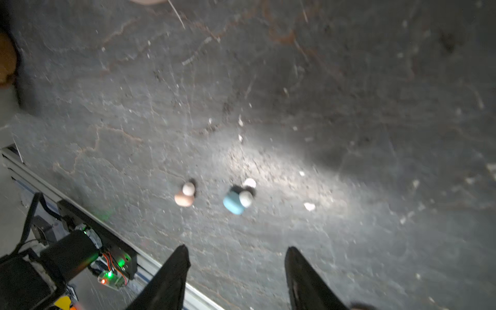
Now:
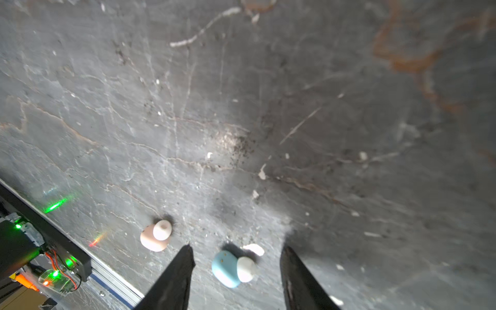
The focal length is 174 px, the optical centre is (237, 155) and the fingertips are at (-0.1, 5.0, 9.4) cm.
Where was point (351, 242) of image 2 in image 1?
[300, 150]
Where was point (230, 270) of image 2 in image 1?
[236, 201]
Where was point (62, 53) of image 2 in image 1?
[125, 86]
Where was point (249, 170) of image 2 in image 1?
[233, 122]
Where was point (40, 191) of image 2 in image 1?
[101, 198]
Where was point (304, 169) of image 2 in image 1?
[261, 110]
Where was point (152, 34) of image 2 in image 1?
[173, 61]
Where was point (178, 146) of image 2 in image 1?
[192, 122]
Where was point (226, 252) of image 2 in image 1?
[231, 192]
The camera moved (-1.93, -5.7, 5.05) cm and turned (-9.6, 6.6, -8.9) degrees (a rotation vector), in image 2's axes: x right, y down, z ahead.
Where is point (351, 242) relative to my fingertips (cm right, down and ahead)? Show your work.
Match in image 1: (300, 150)
Lens distortion: small
Corrected for the turn = (300, 150) rotated by (9.6, -6.6, 8.9) degrees = (281, 129)
Parallax in y = 129 - 242 = -113 px
Pixels from centre = 129 - 155 = -26 px
Depth = (focal length * move down - pixels from centre * move ahead) / parallax = (174 * (-5.7) - (-26) * 5.05) / (-113) = (-991.8 - (-131.3)) / (-113) = -860.5 / (-113) = 7.6 cm
Right of the camera ≈ 5.0 cm
Down from the camera ≈ 3.6 cm
Offset = (right, down, depth) - fingertips = (5.0, 3.6, 7.6) - (-0.1, 5.0, 9.4) = (5.1, -1.4, -1.8) cm
If I closed now, would that point be between the fingertips? no
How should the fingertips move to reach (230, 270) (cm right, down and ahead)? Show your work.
Match in image 1: (236, 201)
Lens distortion: small
Corrected for the turn = (236, 201) rotated by (9.6, -6.6, 8.9) degrees = (211, 169)
Parallax in y = 169 - 270 = -101 px
Pixels from centre = 169 - 155 = 14 px
Depth = (focal length * move down - pixels from centre * move ahead) / parallax = (174 * (-5.7) - 14 * 5.05) / (-101) = (-991.8 - 70.7) / (-101) = -1062.5 / (-101) = 10.5 cm
Right of the camera ≈ -0.4 cm
Down from the camera ≈ 6.5 cm
Offset = (right, down, depth) - fingertips = (-0.4, 6.5, 10.5) - (-0.1, 5.0, 9.4) = (-0.3, 1.5, 1.1) cm
If I closed now, would that point be between the fingertips? maybe
